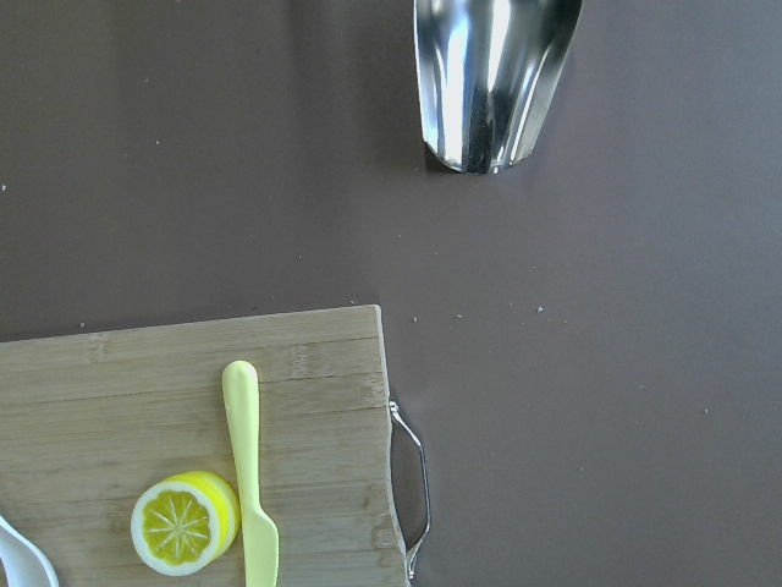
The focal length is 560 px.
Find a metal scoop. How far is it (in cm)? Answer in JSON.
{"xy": [490, 55], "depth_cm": 34.2}
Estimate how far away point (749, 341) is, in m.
0.357
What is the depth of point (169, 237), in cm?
38.2
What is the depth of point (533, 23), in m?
0.336
